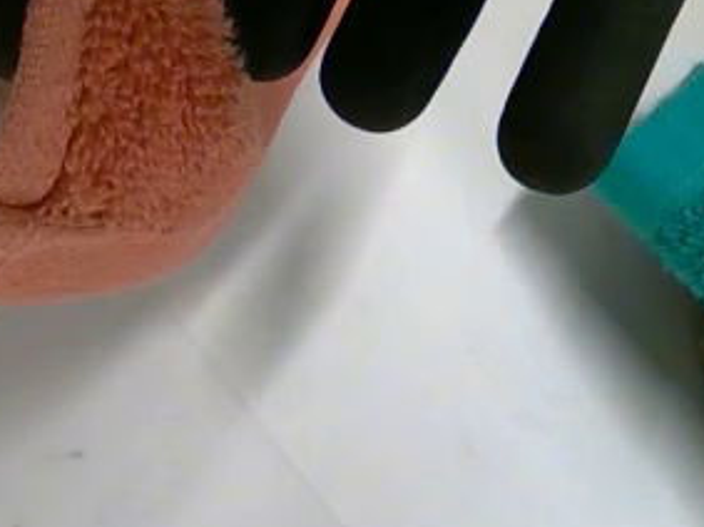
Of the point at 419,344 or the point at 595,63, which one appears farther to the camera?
the point at 419,344

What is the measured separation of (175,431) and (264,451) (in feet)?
0.061

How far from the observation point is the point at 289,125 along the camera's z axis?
209 mm

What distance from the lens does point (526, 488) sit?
0.219m

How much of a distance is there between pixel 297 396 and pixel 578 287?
0.327 ft

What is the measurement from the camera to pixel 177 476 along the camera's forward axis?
0.539 ft

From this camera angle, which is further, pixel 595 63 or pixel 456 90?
pixel 456 90

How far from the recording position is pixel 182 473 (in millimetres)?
165

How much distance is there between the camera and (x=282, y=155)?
205 mm

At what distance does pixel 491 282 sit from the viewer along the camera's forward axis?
9.31 inches

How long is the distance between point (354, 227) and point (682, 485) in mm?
110

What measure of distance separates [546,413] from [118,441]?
109 mm

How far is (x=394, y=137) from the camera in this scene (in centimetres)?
23.3

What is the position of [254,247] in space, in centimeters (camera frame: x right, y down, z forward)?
(-1.9, -0.3, 19.1)

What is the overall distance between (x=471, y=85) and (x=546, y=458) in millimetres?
100

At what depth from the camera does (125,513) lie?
0.156 metres

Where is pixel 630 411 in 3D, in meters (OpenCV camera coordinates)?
(0.067, 0.035, 0.252)

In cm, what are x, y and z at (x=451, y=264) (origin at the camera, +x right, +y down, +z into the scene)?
(2.2, 0.0, 23.0)

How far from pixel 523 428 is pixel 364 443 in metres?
0.047

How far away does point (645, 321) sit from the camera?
270mm
